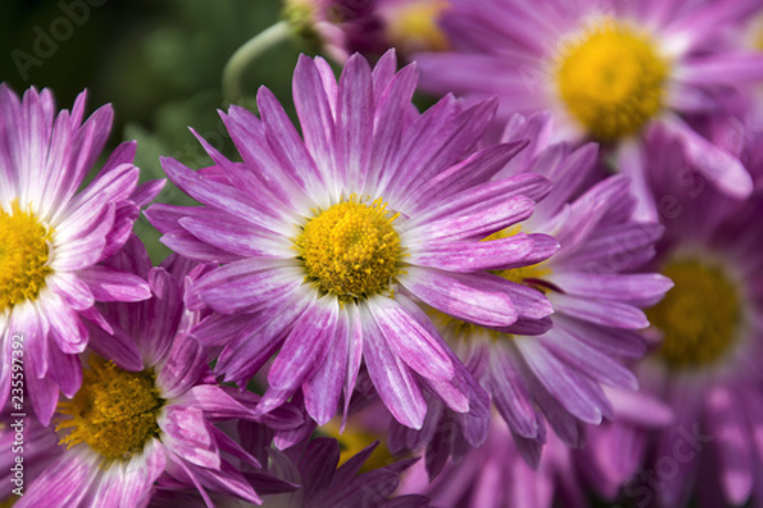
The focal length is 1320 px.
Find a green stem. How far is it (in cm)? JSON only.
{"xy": [249, 58], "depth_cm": 21.1}
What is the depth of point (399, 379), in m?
0.163
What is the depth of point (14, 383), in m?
0.161
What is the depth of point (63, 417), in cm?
17.0
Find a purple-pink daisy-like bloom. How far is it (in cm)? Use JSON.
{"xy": [354, 241], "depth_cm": 17.0}
